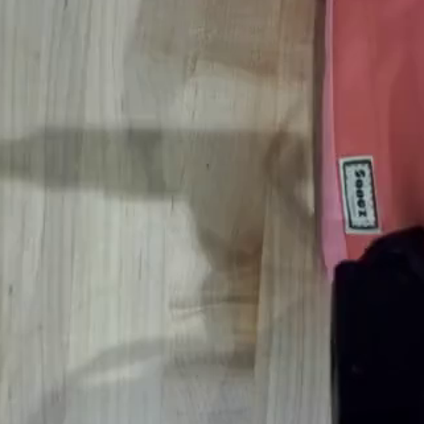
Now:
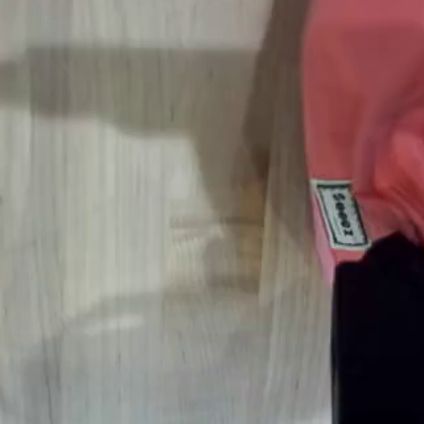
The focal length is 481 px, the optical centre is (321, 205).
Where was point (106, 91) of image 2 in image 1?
[111, 185]
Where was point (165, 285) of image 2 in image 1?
[164, 365]
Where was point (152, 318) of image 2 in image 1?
[151, 398]
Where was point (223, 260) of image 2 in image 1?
[220, 338]
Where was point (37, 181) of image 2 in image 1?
[45, 270]
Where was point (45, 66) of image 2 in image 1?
[56, 165]
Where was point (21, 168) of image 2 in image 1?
[31, 258]
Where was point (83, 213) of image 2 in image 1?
[88, 298]
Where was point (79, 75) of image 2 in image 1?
[87, 172]
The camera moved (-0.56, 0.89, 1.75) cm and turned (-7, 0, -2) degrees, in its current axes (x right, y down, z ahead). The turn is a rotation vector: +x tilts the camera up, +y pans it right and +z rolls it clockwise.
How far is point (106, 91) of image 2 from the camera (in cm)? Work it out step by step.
Same point in image 1: (111, 185)
Lens distortion: small
Without the rotation = (111, 185) rotated by (7, 0, 2) degrees = (110, 118)
Parallax in y = 118 - 91 = 27 px
Pixels from centre = 118 - 205 = -87 px
Depth = (focal length × move down - pixels from centre × move ahead) / parallax = (481 × 0.89 - (-87) × 1.75) / 27 = (428.09 - (-152.25)) / 27 = 580.34 / 27 = 21.5 cm
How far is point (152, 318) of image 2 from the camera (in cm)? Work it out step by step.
Same point in image 1: (151, 398)
Lens distortion: small
Without the rotation = (151, 398) rotated by (7, 0, 2) degrees = (152, 327)
Parallax in y = 327 - 318 = 9 px, too small to triangulate
Depth ≈ 23.7 cm
